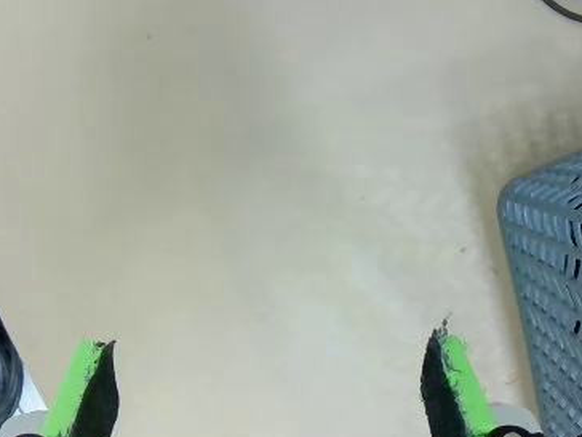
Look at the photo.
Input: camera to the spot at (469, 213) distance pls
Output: 0.331 m
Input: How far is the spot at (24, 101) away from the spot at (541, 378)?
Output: 0.354 m
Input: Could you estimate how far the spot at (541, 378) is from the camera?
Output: 0.335 m
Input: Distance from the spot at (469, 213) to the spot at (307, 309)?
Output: 0.111 m
